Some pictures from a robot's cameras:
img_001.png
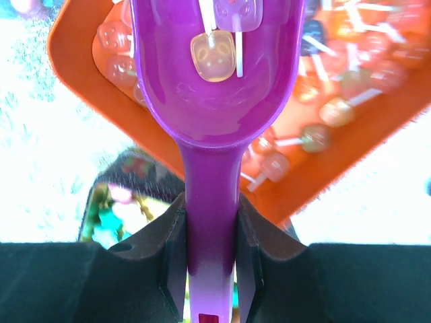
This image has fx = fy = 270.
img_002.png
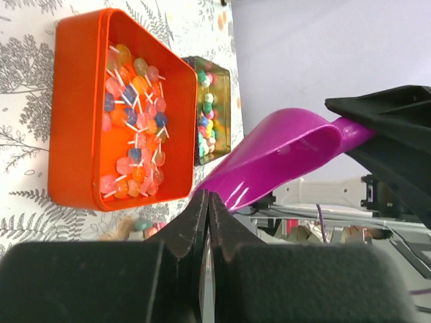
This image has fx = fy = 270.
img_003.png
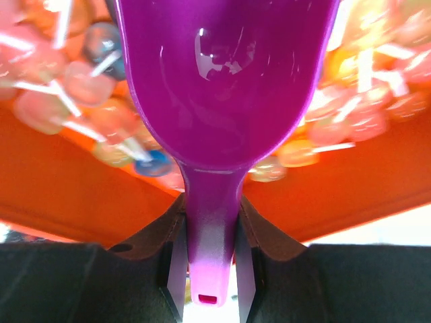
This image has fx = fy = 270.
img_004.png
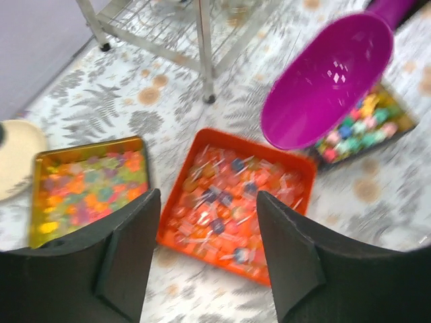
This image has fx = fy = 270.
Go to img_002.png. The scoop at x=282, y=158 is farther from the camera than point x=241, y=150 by 4 cm.
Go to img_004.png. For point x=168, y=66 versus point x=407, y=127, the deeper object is point x=168, y=66.
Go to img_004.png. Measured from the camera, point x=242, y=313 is 35 cm away.
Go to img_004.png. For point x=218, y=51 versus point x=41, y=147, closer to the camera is point x=41, y=147.
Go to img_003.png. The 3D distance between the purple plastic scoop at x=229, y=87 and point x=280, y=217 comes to 11 cm.
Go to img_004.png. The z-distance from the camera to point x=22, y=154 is 45 cm.
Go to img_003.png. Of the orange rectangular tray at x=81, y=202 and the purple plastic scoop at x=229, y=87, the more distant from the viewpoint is the orange rectangular tray.
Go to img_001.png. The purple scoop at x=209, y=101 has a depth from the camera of 10 cm.
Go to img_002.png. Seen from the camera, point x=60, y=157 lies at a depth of 23 cm.
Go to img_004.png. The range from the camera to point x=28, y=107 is 50 cm.
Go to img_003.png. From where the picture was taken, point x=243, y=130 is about 9 cm away.
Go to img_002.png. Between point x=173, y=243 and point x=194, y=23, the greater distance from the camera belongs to point x=194, y=23.
